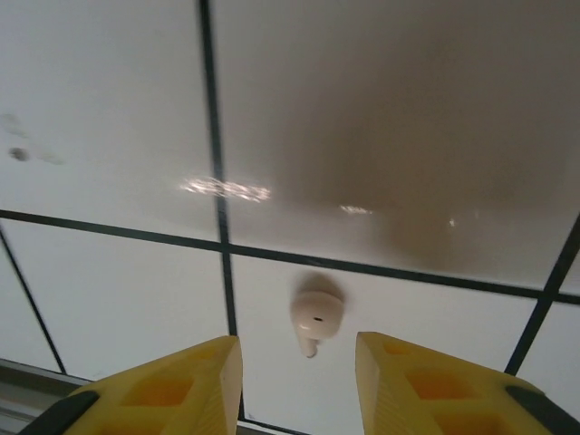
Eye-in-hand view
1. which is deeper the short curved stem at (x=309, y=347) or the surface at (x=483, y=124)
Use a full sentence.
When the short curved stem at (x=309, y=347) and the surface at (x=483, y=124) are compared by camera distance, the farther is the short curved stem at (x=309, y=347).
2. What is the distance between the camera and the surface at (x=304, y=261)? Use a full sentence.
The camera is separated from the surface at (x=304, y=261) by 117 millimeters.
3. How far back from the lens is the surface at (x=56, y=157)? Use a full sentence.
From where the picture was taken, the surface at (x=56, y=157) is about 120 millimeters away.
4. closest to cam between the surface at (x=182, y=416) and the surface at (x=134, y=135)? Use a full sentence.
The nearer to the camera, of the surface at (x=182, y=416) and the surface at (x=134, y=135), is the surface at (x=182, y=416).
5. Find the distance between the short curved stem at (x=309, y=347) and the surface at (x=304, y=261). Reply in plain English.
Straight-line distance, the short curved stem at (x=309, y=347) to the surface at (x=304, y=261): 35 millimeters.
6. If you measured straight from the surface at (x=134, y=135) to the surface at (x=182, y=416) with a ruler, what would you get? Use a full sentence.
The direct distance between the surface at (x=134, y=135) and the surface at (x=182, y=416) works out to 83 millimeters.
